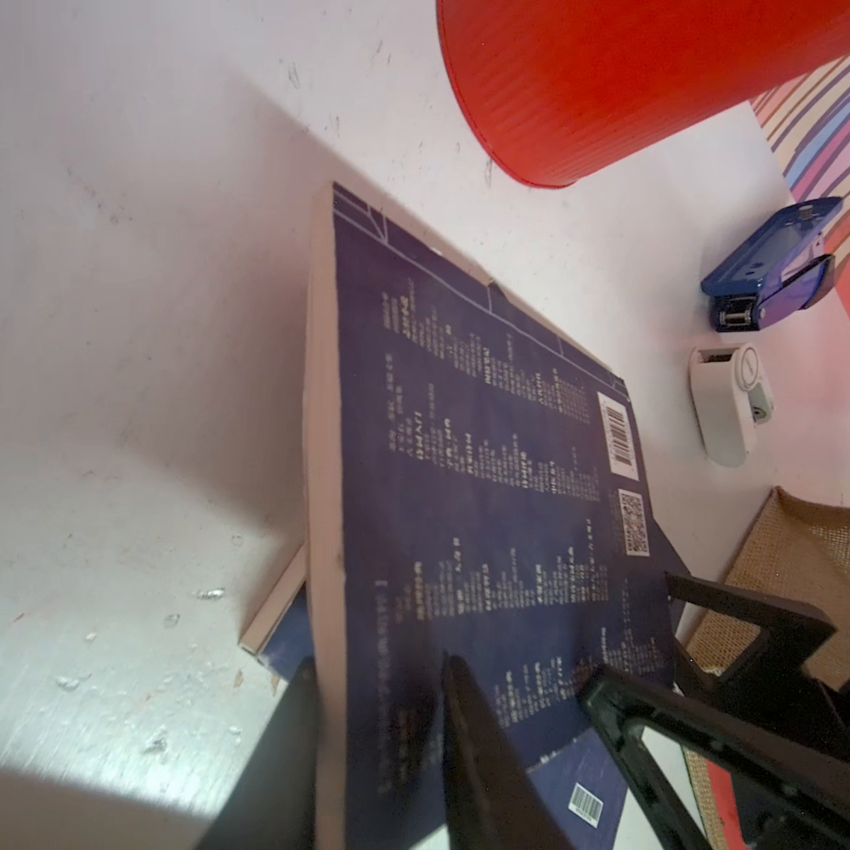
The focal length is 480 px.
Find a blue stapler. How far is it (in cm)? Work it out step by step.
Pixel: (775, 275)
Endpoints: (760, 227), (799, 309)
Size in the image = √((799 − 760)² + (309 − 227)²) = 91 px
Actual size ≈ 6.0 cm
Depth = focal length × actual size ÷ size in the image = 480 × 6.0 ÷ 91 = 31.6 cm
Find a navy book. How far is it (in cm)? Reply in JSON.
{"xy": [478, 503], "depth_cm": 12.1}
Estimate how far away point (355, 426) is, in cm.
9.4
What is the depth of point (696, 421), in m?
0.29
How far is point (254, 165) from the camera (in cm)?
14.3
